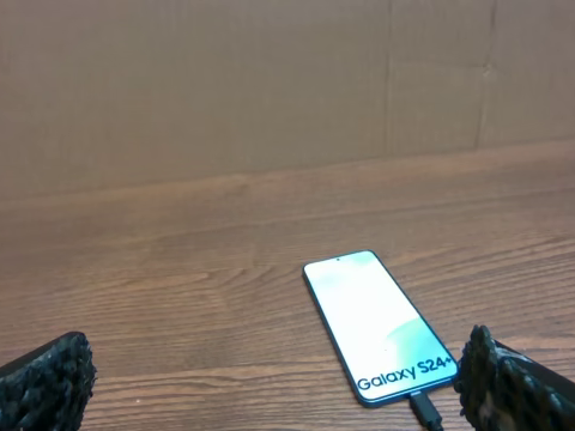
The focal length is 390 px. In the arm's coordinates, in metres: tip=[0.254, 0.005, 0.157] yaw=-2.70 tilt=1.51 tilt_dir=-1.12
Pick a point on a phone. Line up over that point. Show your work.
Phone: pixel (397, 359)
Going straight down, the gripper lands: below the image
Offset right in the image: about 0.069 m
Offset up in the image: about 0.125 m
Image right, in the arm's axes = (cos(yaw), sin(yaw)) = (cos(-2.70), sin(-2.70)) = (-0.904, -0.427)
Image up, in the arm's axes = (-sin(yaw), cos(yaw)) = (0.427, -0.904)
Move = offset right * image right + offset up * image up = 0.069 * (-0.904, -0.427) + 0.125 * (0.427, -0.904) = (-0.009, -0.142) m
Goal = tip + move = (0.254, 0.005) + (-0.009, -0.142) = (0.245, -0.137) m
Distance to move = sqrt((-0.009)^2 + (-0.142)^2) = 0.142 m
Already lined up (within 0.02 m)? 0.142 >= 0.02, so no
